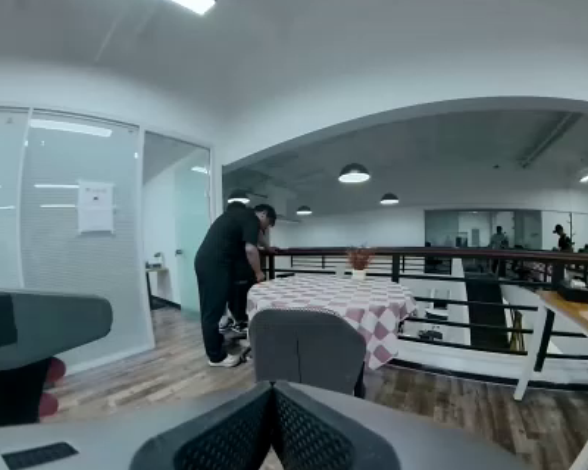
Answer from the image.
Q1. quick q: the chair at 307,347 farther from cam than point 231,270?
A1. No.

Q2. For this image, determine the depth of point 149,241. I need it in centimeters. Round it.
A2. Approximately 393 centimeters.

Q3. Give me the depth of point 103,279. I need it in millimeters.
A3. Approximately 1589 millimeters.

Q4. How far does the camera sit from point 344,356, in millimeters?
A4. Approximately 659 millimeters.

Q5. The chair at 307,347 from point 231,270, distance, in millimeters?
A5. Approximately 1309 millimeters.

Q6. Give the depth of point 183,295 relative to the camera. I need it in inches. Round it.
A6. Approximately 124 inches.

